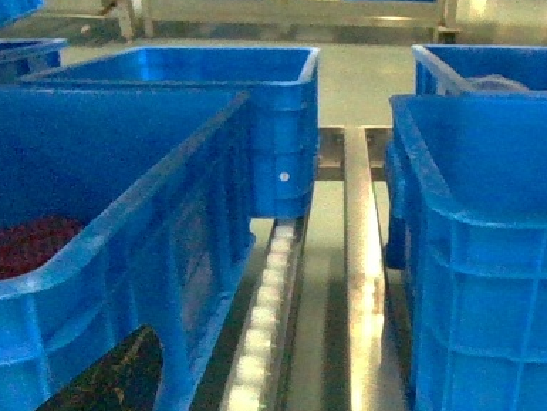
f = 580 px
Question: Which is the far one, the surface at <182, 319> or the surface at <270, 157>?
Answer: The surface at <270, 157> is deeper.

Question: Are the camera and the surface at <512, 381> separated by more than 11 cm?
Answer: Yes.

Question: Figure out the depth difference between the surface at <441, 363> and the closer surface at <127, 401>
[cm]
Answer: About 21.1 cm.

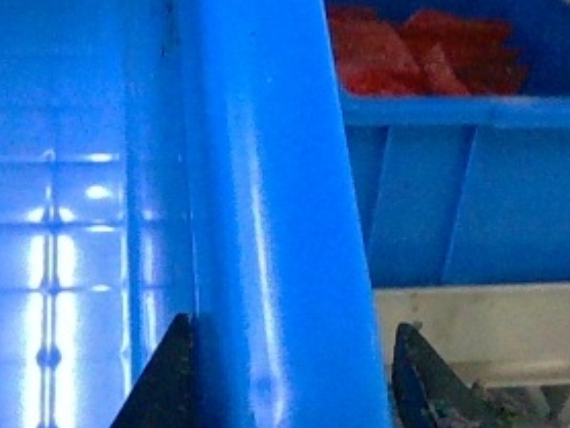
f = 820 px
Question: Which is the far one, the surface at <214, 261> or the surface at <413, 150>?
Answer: The surface at <413, 150> is deeper.

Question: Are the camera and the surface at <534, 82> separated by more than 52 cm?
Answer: Yes.

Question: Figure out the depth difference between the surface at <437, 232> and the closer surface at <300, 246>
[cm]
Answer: About 56.5 cm.

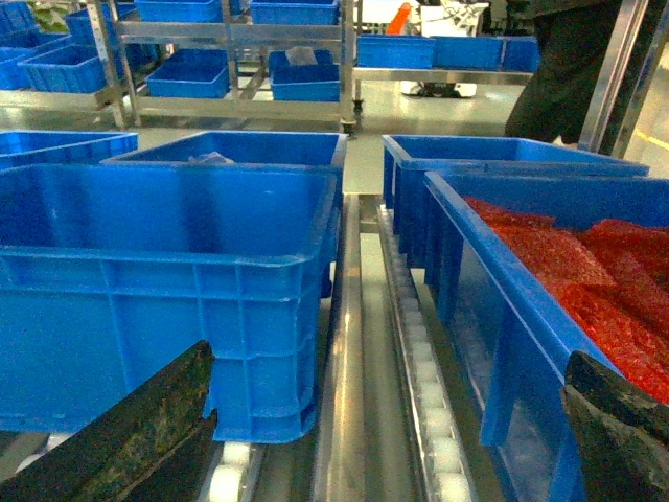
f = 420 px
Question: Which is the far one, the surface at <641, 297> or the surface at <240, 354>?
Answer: The surface at <641, 297> is deeper.

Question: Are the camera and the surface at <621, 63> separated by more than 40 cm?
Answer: Yes.

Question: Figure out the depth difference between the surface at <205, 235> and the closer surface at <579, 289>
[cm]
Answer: About 21.4 cm.

